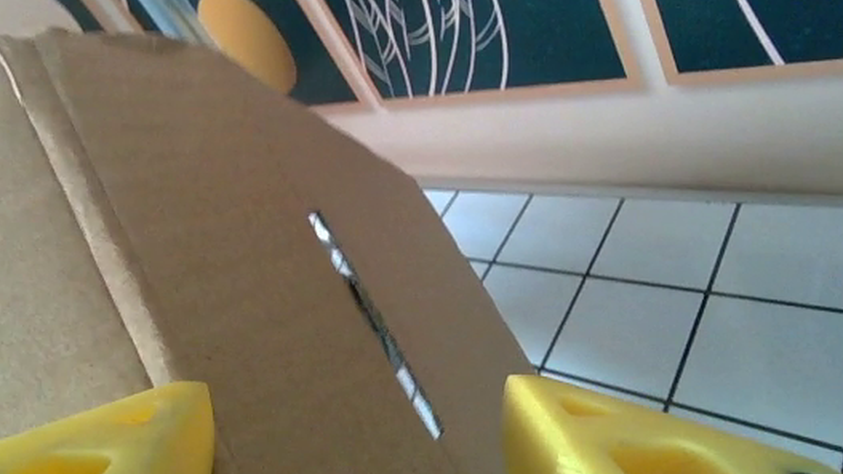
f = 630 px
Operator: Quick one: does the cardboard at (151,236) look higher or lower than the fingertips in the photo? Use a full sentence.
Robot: In the photo, the cardboard at (151,236) appears higher than the fingertips.
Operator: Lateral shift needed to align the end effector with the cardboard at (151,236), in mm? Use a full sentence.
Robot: The off-center distance of the cardboard at (151,236) from the gripper centerline is 37 millimetres to the left.
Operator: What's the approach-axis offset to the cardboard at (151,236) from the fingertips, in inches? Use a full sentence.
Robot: Counting only the direction the gripper points, the cardboard at (151,236) is ahead of the jaw tips by 1.2 inches.
